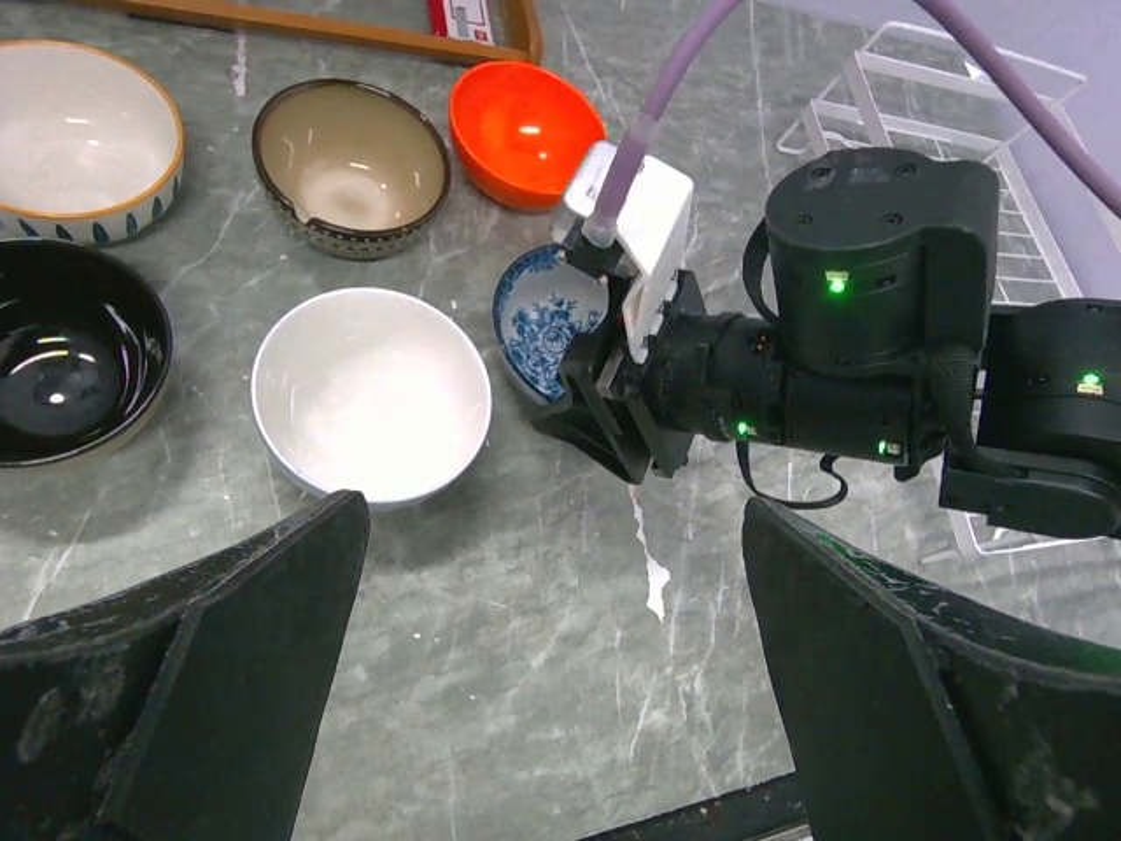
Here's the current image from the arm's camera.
> Reading the photo left to right like a line of English text, do you come to the white bowl located at (372, 386) after or before the photo's centre?
Before.
> If the picture stays fixed, which way must the frame move to put the white bowl located at (372, 386) in the centre, right or left?
Left.
